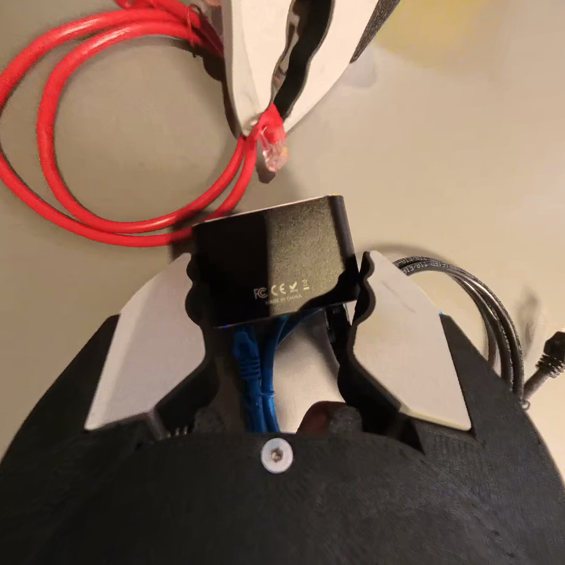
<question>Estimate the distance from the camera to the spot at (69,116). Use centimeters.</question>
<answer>The depth is 14.5 centimetres.</answer>
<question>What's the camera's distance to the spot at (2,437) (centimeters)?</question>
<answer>Around 12.5 centimetres.</answer>
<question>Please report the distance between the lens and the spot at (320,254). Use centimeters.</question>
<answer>Estimated at 12.3 centimetres.</answer>
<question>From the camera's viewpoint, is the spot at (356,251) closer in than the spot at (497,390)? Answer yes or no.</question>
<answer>no</answer>
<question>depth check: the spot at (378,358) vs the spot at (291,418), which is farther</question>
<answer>The farther one is the spot at (291,418).</answer>
